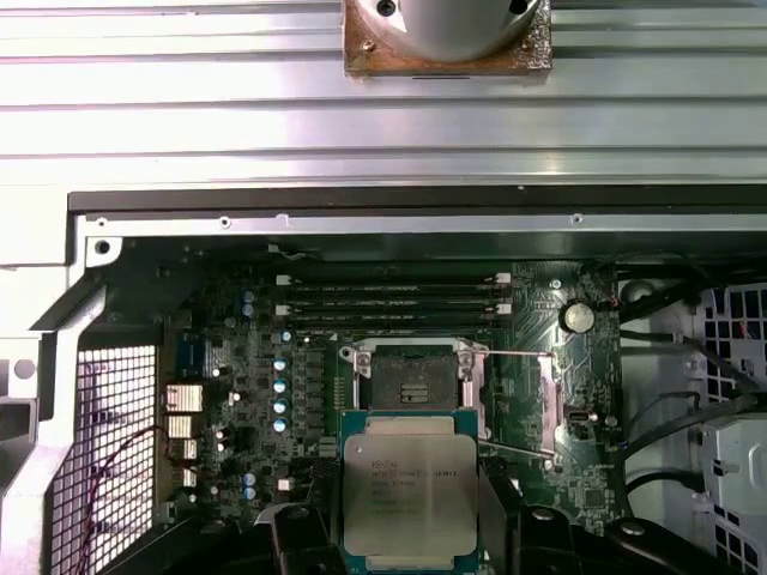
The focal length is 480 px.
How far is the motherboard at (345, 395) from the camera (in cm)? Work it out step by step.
Physical span ≈ 30.0 cm
Opposite edges: (168, 395), (620, 397)
Apparent span = sqrt((620 - 168)^2 + (397 - 395)^2) = 452 px
Depth = focal length * physical span / apparent span = 480 * 30.0 / 452 = 31.9 cm
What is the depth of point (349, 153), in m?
0.36
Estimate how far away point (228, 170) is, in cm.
36.2
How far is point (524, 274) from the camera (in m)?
0.33
